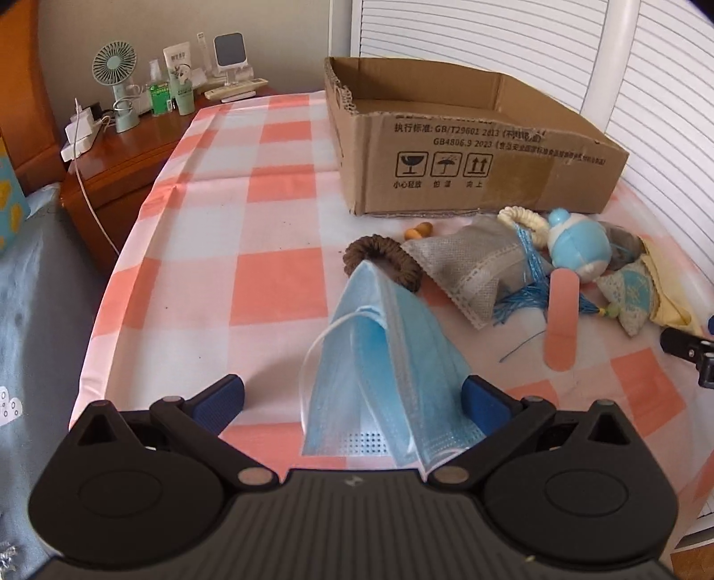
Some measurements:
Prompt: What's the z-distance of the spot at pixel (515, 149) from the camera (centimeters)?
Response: I'd estimate 18.9 centimeters.

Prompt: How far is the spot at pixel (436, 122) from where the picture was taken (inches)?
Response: The camera is 6.7 inches from the spot at pixel (436, 122).

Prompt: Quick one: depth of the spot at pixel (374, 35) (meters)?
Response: 0.707 meters or so.

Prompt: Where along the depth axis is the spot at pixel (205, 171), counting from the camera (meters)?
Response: 0.263 meters.

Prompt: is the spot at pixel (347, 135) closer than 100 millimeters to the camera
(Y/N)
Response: N

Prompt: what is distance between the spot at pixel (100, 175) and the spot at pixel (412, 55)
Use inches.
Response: It comes to 28.5 inches.

